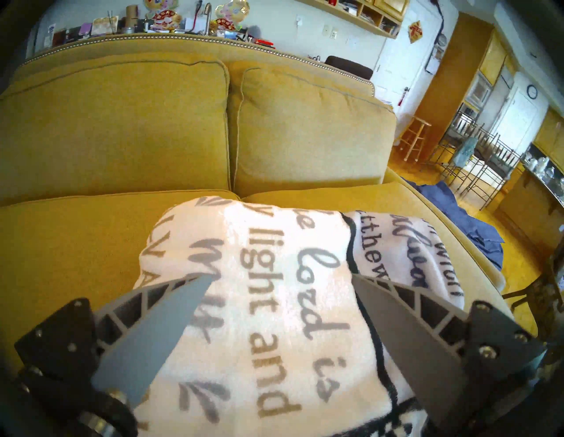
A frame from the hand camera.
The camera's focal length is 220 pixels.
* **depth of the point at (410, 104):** 115 in.
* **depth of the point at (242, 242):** 7 in.
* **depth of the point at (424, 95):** 113 in.
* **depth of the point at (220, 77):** 18 in.
